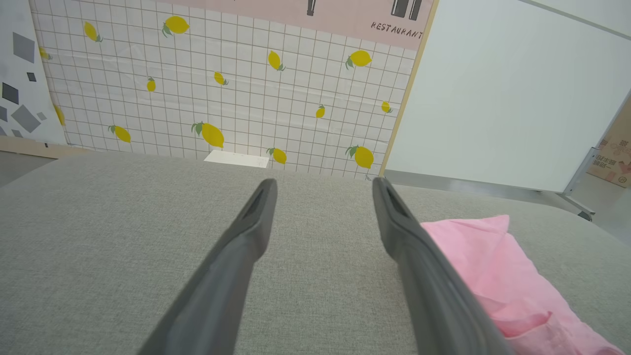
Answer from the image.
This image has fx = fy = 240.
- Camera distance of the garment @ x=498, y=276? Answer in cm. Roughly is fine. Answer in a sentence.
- Seen from the camera, the garment @ x=498, y=276 lies at a depth of 23cm.
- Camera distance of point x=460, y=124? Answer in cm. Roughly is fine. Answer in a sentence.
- Seen from the camera, point x=460, y=124 lies at a depth of 107cm.
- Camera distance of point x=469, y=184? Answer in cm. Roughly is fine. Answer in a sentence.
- Seen from the camera, point x=469, y=184 lies at a depth of 124cm.
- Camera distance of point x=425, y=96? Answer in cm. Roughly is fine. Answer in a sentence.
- Seen from the camera, point x=425, y=96 lies at a depth of 101cm.
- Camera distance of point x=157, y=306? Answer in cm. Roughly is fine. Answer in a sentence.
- Seen from the camera, point x=157, y=306 lies at a depth of 19cm.
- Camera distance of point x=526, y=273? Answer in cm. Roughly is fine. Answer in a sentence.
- Seen from the camera, point x=526, y=273 lies at a depth of 24cm.
